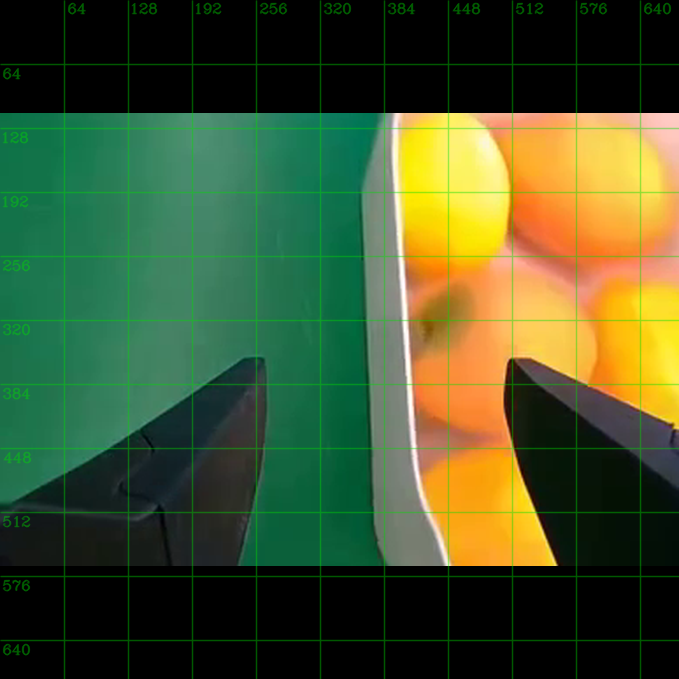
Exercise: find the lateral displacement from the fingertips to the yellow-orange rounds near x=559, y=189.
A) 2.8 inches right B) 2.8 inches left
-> A)
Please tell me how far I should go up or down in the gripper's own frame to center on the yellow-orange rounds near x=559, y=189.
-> 0.7 inches up
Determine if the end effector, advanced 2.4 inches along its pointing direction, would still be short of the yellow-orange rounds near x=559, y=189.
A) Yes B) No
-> A)
